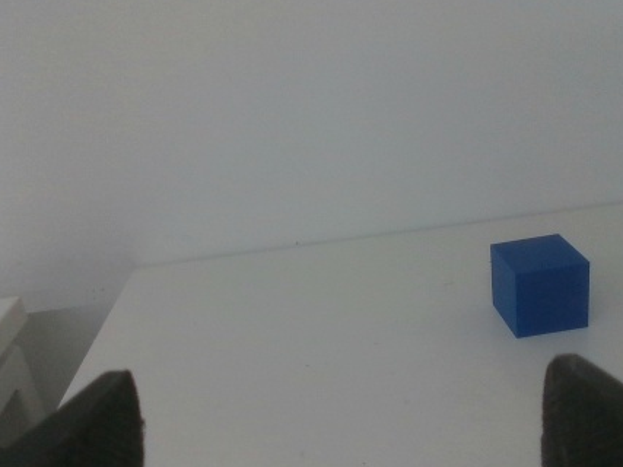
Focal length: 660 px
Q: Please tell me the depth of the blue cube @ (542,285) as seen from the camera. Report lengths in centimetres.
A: ~42.1 cm
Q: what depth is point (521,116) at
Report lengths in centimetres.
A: ~58.8 cm
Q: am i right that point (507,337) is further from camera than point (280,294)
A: no
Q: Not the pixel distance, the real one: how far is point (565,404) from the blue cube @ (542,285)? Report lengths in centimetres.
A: ~33.2 cm
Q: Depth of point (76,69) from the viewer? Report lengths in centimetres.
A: ~56.5 cm
